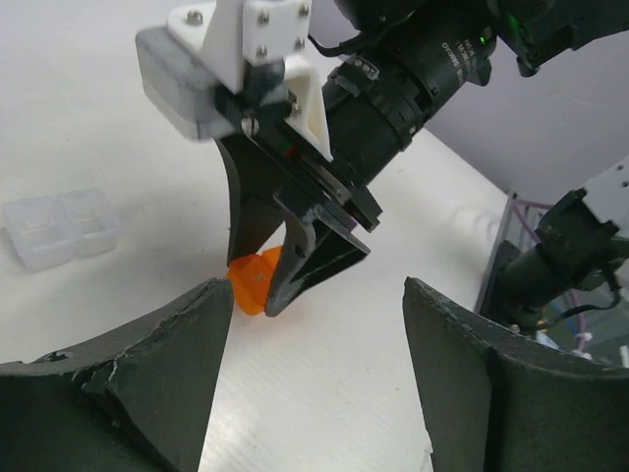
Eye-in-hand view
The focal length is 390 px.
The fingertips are 13.4 cm off the table.
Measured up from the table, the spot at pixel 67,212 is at 2.2 cm.
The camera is 24.2 cm above the table.
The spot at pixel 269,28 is 19.9 cm above the table.
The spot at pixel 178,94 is 16.7 cm above the table.
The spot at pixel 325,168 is 14.9 cm above the table.
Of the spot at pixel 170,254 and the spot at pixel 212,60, the spot at pixel 212,60 is higher.
